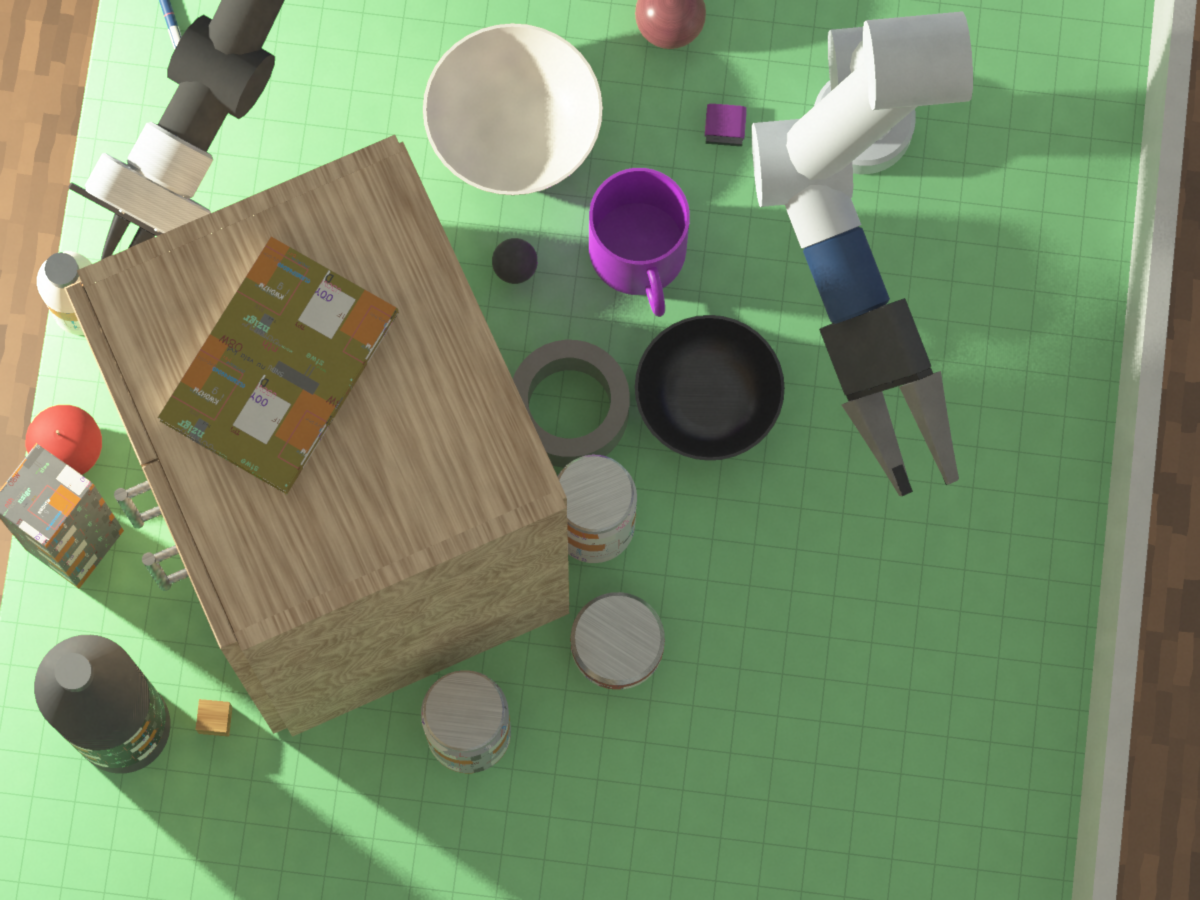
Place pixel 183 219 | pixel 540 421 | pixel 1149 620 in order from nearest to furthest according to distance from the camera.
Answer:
1. pixel 183 219
2. pixel 540 421
3. pixel 1149 620

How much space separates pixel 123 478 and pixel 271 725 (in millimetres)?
282

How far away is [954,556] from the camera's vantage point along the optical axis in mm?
3187

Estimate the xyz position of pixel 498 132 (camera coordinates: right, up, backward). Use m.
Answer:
(-0.095, 0.299, -3.271)

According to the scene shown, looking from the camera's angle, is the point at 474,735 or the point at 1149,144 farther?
the point at 1149,144

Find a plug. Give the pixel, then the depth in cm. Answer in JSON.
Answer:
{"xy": [725, 124], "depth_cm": 326.5}

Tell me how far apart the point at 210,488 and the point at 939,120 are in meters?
0.909

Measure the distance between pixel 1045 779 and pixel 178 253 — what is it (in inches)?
37.31

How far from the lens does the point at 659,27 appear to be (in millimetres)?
3240

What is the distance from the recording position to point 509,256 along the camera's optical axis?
10.513ft

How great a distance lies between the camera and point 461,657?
3144mm

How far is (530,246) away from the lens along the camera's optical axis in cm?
321.7

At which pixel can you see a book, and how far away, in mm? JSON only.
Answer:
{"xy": [278, 365], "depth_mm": 2722}

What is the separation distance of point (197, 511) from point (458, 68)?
2.312 feet

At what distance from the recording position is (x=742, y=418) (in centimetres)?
321.0

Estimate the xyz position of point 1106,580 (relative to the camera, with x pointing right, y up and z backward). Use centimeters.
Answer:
(45.8, -11.8, -314.5)

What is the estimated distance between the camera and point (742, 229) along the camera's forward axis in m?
3.255

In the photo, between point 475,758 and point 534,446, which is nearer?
point 534,446

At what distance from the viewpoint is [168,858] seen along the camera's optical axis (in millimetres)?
3123
